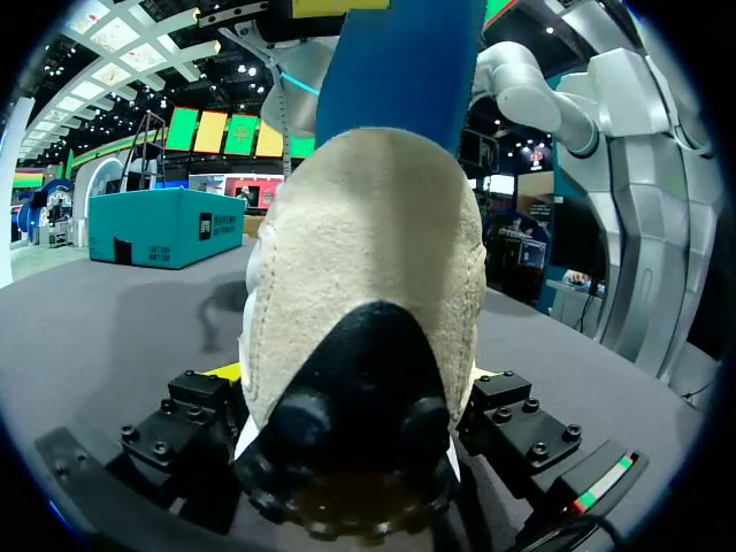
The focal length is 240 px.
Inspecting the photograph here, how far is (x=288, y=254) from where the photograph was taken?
0.197 feet

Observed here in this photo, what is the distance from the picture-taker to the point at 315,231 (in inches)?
2.36

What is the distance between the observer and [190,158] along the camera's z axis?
12.953 ft

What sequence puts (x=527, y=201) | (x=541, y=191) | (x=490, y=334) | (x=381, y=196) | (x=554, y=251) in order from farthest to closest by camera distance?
(x=527, y=201) → (x=541, y=191) → (x=554, y=251) → (x=490, y=334) → (x=381, y=196)

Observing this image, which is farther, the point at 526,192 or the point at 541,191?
the point at 526,192

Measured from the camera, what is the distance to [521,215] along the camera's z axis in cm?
366.0

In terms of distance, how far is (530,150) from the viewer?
3.402 m

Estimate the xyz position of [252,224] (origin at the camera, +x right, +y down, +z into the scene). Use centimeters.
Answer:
(-140.6, -66.1, 291.6)

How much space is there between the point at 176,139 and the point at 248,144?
177.6cm

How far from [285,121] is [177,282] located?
267 millimetres

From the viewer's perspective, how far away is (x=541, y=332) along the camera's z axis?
242mm

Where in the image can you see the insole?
(397,69)

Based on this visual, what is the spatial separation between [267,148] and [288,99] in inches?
201.36

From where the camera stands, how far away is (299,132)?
0.291 metres

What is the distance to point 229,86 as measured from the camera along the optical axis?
339.9cm

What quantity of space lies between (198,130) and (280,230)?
6.103 metres

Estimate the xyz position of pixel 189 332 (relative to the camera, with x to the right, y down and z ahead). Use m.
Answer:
(-0.144, 0.048, 0.164)

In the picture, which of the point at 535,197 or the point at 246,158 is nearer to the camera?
the point at 535,197
